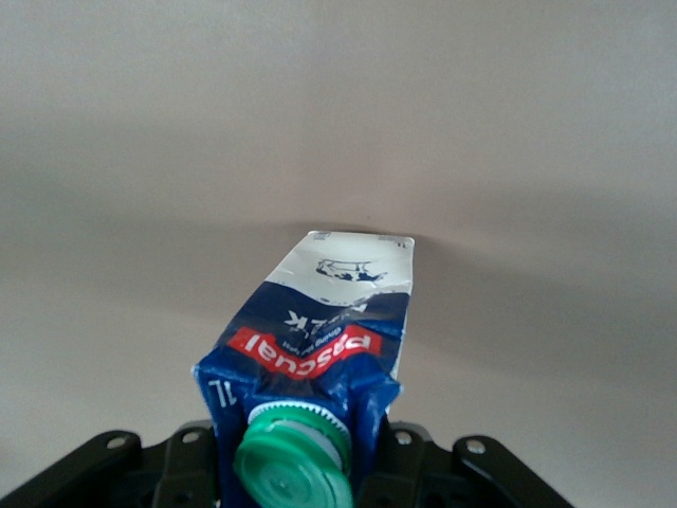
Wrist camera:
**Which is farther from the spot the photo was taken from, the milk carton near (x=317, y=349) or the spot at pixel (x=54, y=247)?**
spot at pixel (x=54, y=247)

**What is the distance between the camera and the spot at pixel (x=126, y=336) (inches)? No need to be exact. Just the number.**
15

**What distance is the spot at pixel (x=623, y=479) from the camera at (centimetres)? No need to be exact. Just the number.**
38

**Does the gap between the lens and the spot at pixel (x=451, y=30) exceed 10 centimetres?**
yes

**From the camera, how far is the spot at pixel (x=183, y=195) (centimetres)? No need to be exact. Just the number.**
33

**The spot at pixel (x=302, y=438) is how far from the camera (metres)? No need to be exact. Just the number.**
0.10

